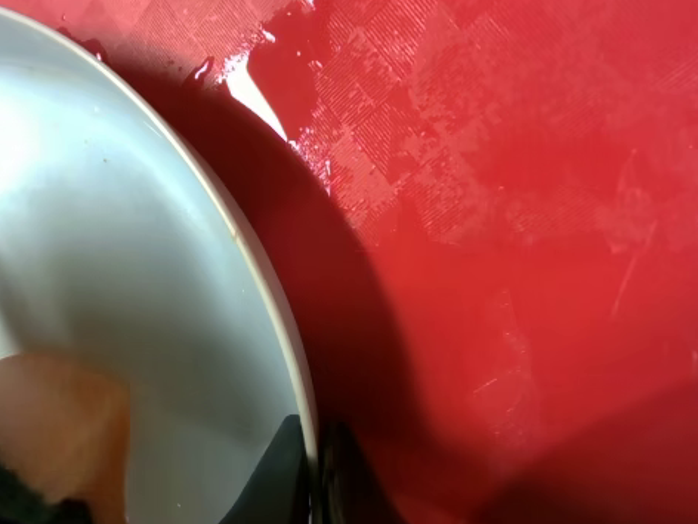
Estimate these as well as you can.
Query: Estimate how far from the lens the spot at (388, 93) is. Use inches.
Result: 3.3 inches
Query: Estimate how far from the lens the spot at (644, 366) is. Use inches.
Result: 3.1 inches
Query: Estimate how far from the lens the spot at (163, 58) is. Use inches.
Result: 3.8 inches
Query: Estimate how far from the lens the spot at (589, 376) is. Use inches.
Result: 3.2 inches
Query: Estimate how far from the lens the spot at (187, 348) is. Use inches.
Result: 4.1 inches
